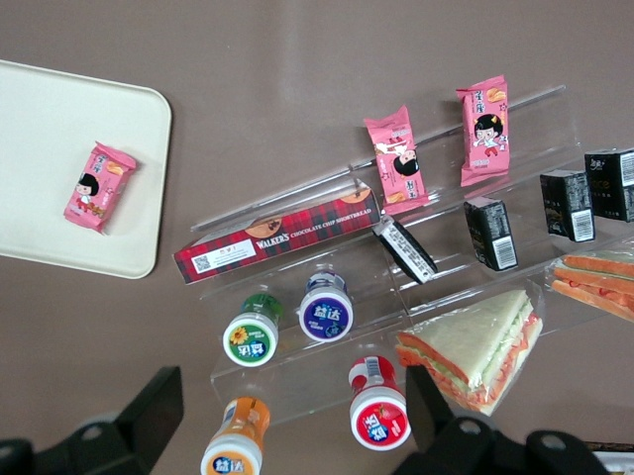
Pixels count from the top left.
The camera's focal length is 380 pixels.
Is the small yogurt bottles positioned to the left or right of the gripper in this frame?
Answer:
right
Hand frame: the small yogurt bottles's up/down offset from the tool axis, in inches?
Answer:
down 4.9
Sideways adjustment for the wedge sandwich, in inches?
Answer:
right 5.6
Would the hand remain short of the wedge sandwich following a 12 in forward move along its axis?
Answer:
no
How deep is the small yogurt bottles relative to the fingertips, in the gripper's pointing direction, in inches? Just the number.
Answer:
6.4
